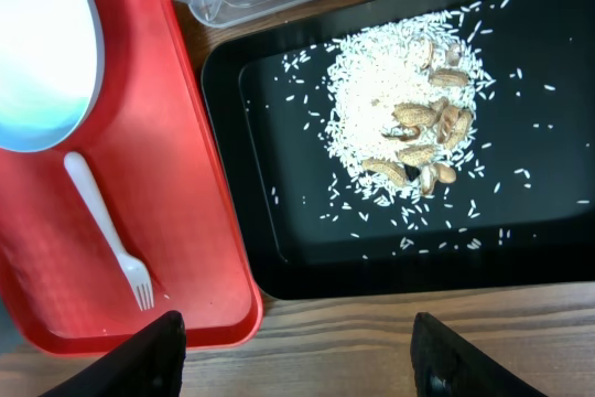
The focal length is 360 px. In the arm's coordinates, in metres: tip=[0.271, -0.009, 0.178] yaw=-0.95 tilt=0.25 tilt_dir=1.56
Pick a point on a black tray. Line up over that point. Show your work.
Black tray: pixel (576, 243)
Spot straight below the gripper: (348, 177)
Offset right in the picture ≈ 0.158 m
Offset up in the picture ≈ -0.038 m
Picture right, in the arm's axes = (cos(yaw), sin(yaw)) = (cos(-0.95), sin(-0.95)) = (0.582, -0.813)
Picture up, in the arm's axes = (-sin(yaw), cos(yaw)) = (0.813, 0.582)
Move = offset right * picture right + offset up * picture up = 0.158 * (0.582, -0.813) + (-0.038) * (0.813, 0.582) = (0.061, -0.151) m
Goal = tip + move = (0.271, -0.009) + (0.061, -0.151) = (0.332, -0.160) m
Distance to move = sqrt(0.061^2 + (-0.151)^2) = 0.163 m
Lined up to begin with (within 0.02 m)? 0.163 >= 0.02, so no
